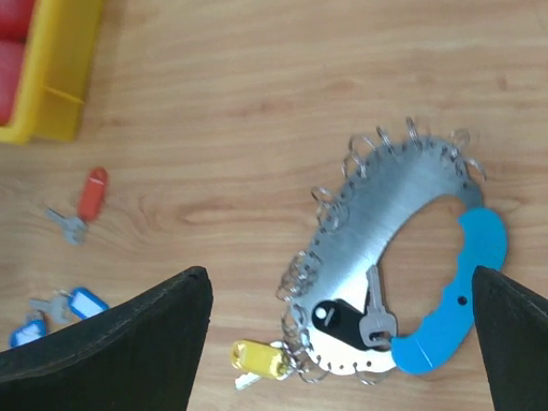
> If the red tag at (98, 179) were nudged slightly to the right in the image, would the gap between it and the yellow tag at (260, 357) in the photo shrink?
yes
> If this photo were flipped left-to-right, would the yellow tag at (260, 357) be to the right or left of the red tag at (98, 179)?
left
